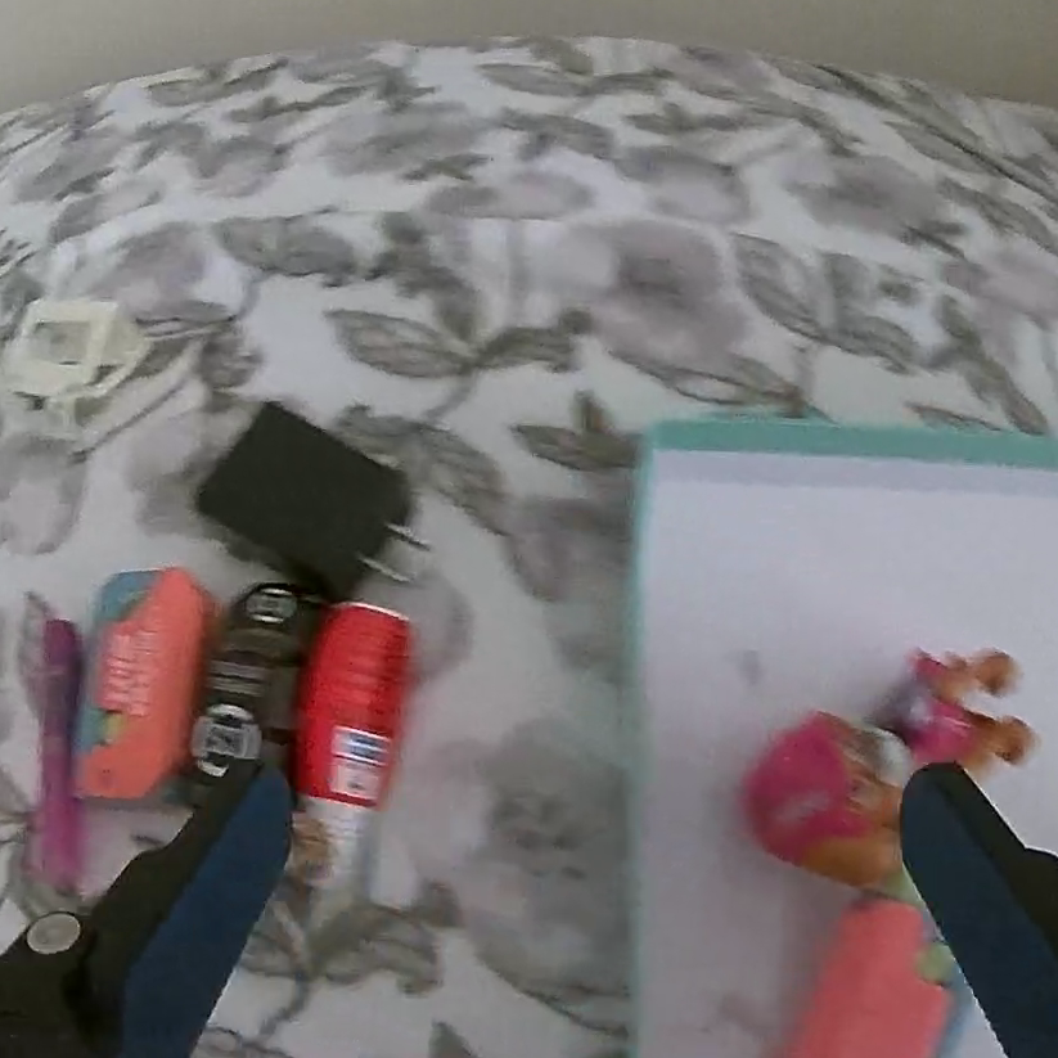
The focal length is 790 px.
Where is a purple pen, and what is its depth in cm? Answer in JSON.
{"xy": [58, 747], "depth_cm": 18.9}
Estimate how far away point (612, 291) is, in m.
0.278
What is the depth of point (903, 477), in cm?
23.6
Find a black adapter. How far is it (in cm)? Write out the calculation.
Position in the image: (306, 496)
Edge pixels: (280, 570), (354, 449)
Size in pixels = √((354 − 280)² + (570 − 449)²) = 142 px
Actual size ≈ 4.0 cm
Depth = focal length × actual size ÷ size in pixels = 790 × 4.0 ÷ 142 = 22.3 cm
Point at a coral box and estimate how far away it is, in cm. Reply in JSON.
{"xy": [145, 702], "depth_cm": 19.0}
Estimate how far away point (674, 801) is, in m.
0.200
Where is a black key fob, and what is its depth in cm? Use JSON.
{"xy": [242, 683], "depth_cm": 18.8}
